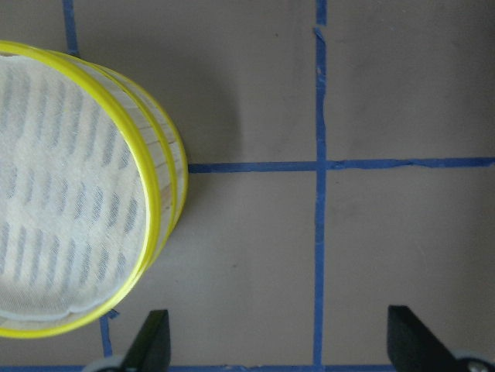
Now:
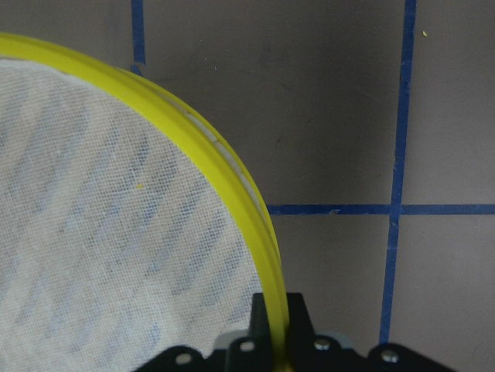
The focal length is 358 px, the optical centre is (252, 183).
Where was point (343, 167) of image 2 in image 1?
out of view
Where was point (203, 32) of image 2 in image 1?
out of view
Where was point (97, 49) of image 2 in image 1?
[283, 13]
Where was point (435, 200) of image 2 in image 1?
out of view
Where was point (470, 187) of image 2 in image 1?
out of view
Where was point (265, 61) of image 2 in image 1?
[438, 20]
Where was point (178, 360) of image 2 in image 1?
on the gripper
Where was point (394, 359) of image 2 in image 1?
on the gripper
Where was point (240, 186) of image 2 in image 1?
moved
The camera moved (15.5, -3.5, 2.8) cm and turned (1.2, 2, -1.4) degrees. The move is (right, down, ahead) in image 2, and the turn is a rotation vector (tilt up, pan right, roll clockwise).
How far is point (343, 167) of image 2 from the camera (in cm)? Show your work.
Match in image 1: out of view, so can't triangulate
Depth ≈ 33.5 cm
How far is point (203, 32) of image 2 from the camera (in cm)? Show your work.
Match in image 1: out of view, so can't triangulate
Depth ≈ 31.1 cm
